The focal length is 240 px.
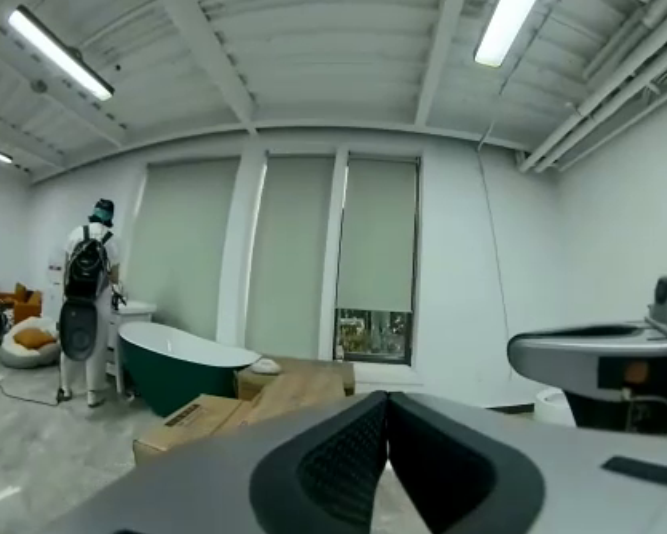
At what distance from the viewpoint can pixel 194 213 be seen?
8.263 feet

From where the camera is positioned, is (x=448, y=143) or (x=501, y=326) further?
(x=448, y=143)

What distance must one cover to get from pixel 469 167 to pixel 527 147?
25.75 inches

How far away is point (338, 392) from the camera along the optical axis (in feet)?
3.063

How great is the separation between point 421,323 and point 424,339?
14.4 centimetres

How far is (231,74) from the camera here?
1.733m

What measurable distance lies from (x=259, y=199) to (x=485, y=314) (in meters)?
2.452

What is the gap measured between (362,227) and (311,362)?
51.41 inches

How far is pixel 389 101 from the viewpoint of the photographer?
1970 mm

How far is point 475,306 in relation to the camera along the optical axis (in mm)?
1876

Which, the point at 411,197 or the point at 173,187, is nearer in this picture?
the point at 411,197

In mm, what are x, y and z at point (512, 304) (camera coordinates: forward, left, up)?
(1808, -1619, -340)

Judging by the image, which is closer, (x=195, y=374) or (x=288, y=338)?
(x=195, y=374)

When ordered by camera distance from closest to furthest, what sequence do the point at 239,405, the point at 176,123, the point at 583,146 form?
the point at 239,405 < the point at 583,146 < the point at 176,123

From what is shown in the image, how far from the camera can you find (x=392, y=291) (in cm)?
218.3

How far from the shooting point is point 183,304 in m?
2.391

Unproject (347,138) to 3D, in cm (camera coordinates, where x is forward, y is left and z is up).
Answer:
(227.9, -11.3, 129.5)

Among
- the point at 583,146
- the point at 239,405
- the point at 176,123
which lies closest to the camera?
the point at 239,405

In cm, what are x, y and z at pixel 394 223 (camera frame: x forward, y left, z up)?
(226.2, -57.9, 43.2)

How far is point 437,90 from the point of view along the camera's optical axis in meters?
1.697

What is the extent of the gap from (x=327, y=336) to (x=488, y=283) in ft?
5.010

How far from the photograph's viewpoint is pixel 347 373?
5.094 ft

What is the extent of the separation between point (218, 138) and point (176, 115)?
0.559m
